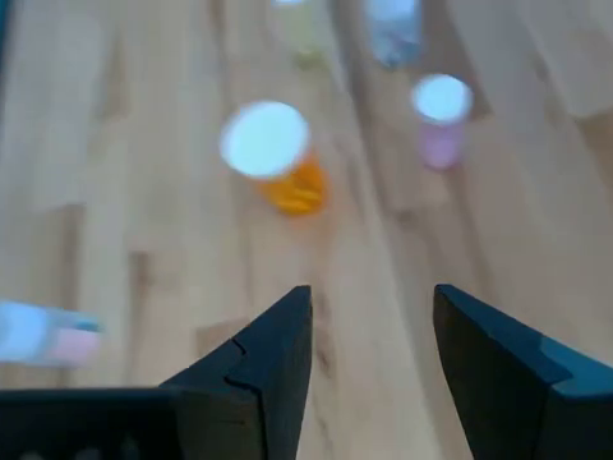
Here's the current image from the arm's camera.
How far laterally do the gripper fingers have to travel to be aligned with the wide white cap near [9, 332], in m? Looks like 0.187 m left.
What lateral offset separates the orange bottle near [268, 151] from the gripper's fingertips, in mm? My estimate is 48 mm left.
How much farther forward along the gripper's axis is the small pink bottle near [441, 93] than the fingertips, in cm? 12.8 cm forward.
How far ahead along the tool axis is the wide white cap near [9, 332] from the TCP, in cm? 8.9 cm in the pointing direction.
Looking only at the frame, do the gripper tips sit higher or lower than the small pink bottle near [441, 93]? In the frame, the gripper tips appear lower than the small pink bottle near [441, 93].
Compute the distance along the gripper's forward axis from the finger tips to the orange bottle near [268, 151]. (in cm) I'd say 12.3 cm.
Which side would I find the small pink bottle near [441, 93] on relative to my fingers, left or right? I'd say right.
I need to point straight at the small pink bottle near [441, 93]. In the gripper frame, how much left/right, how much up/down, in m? You'd move 0.042 m right and 0.048 m up.
